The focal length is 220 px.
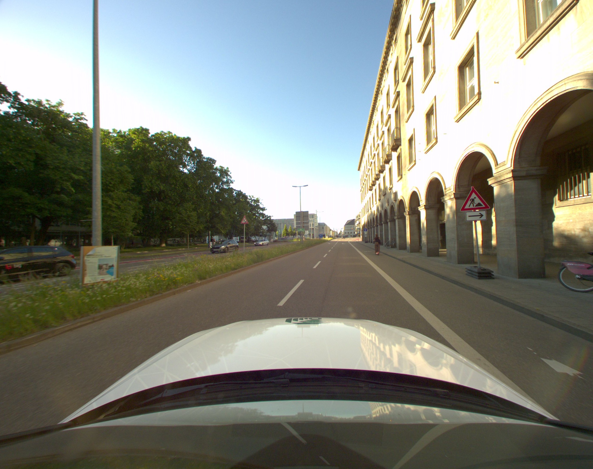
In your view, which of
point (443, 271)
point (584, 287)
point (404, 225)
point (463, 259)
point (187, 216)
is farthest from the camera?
point (187, 216)

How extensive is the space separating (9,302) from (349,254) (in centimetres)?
1776

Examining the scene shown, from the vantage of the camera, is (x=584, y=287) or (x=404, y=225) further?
(x=404, y=225)

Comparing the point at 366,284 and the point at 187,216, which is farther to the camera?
the point at 187,216

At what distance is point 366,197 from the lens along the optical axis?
4830 centimetres

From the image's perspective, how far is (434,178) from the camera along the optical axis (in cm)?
1321

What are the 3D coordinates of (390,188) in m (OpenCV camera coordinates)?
(9.64, -4.78, 23.87)

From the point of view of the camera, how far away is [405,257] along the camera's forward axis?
1441cm

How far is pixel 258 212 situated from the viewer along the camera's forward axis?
65489 millimetres

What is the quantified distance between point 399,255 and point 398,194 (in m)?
7.69

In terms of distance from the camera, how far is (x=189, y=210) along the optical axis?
3195 centimetres

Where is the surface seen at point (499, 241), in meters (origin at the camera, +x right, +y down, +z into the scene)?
(6.80, 0.29, 7.60)

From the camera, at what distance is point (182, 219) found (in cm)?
3035

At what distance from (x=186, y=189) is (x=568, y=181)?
40.6m

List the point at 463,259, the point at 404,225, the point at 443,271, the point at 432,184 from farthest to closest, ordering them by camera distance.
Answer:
the point at 404,225, the point at 432,184, the point at 463,259, the point at 443,271

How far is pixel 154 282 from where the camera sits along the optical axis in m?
5.97

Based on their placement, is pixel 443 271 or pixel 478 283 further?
pixel 443 271

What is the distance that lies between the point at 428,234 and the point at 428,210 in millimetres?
1474

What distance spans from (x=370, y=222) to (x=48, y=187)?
139ft

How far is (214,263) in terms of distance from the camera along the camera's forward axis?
10.0 metres

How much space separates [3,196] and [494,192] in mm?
29515

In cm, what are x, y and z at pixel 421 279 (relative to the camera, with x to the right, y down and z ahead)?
(426, 160, 784)

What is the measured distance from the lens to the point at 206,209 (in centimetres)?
3999
